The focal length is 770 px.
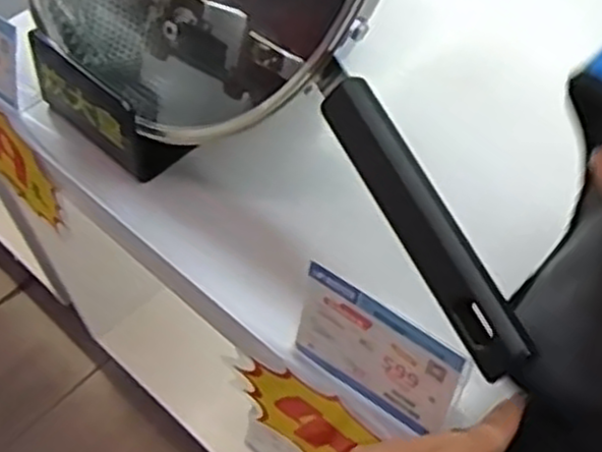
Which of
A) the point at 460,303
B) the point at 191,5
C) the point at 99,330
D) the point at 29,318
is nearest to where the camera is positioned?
the point at 460,303

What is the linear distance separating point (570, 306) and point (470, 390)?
2.48 inches

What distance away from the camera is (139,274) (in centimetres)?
94.7

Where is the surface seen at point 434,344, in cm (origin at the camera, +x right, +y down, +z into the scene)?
(6.5, 5.8, 37.6)

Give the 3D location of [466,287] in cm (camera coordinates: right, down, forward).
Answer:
(7.7, 2.9, 35.7)

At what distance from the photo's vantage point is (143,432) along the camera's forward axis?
98.9cm

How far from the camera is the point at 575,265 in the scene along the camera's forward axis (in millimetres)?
361

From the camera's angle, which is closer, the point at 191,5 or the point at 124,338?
the point at 191,5

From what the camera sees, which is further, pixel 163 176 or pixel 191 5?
pixel 191 5

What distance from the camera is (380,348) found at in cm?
39.4

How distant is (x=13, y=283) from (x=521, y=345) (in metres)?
0.964

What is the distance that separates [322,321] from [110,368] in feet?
2.245

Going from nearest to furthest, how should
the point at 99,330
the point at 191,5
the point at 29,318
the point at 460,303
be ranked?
the point at 460,303 → the point at 191,5 → the point at 99,330 → the point at 29,318

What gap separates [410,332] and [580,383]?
8.2 centimetres

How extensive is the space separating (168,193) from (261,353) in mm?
151

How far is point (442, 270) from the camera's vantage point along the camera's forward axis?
364mm

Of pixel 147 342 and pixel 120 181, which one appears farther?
pixel 147 342

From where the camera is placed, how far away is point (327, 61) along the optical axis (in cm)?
41.3

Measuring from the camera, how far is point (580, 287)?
351 millimetres

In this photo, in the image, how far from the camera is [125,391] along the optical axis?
1.019m

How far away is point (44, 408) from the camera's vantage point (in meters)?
1.010

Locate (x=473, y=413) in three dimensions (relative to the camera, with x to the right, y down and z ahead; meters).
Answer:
(0.084, 0.091, 0.373)

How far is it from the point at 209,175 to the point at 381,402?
0.211 metres
